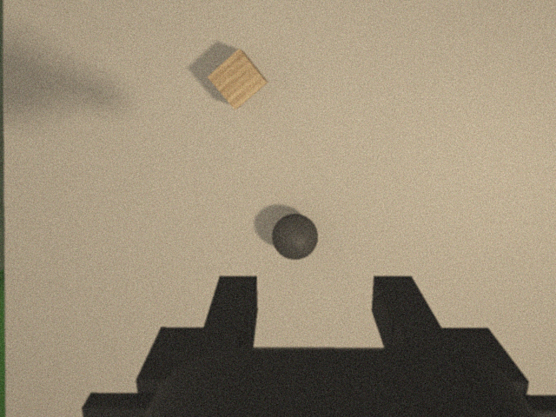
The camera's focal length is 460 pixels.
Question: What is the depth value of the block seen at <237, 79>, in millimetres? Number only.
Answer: 372

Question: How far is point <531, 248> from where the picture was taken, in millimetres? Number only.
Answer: 443

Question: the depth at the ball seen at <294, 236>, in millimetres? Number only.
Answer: 402

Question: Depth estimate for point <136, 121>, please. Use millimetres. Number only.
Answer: 418

